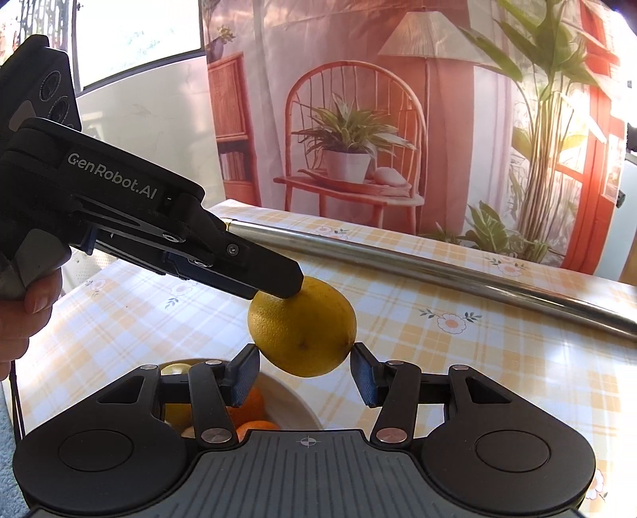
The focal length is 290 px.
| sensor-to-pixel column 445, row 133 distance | 57.1 cm. |
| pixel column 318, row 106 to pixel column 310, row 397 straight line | 73.7 cm. |
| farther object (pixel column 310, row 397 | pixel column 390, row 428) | Pixel column 310, row 397. |
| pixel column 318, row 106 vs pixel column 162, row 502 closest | Pixel column 162, row 502. |
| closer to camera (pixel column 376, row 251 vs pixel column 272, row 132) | Pixel column 376, row 251. |
